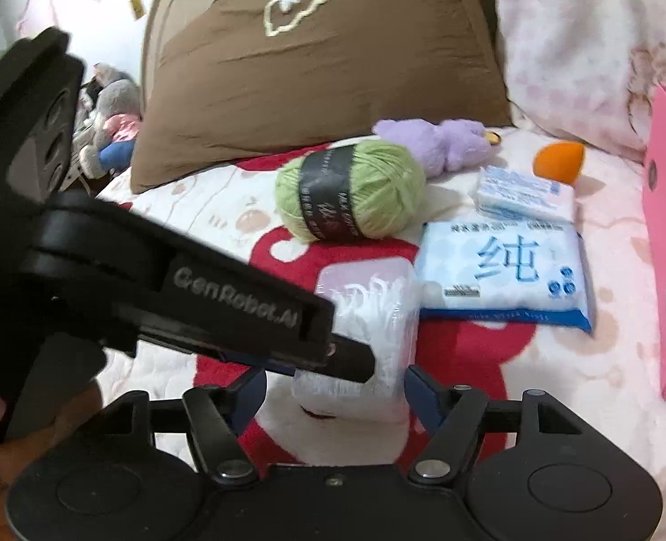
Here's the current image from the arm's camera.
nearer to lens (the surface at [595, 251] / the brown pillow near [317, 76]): the surface at [595, 251]
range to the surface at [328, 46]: 32.1 cm
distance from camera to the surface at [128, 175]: 63.2 cm
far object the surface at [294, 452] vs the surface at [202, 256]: the surface at [294, 452]
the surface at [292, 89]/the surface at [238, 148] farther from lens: the surface at [238, 148]
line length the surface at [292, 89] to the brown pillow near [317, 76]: 3.8 cm
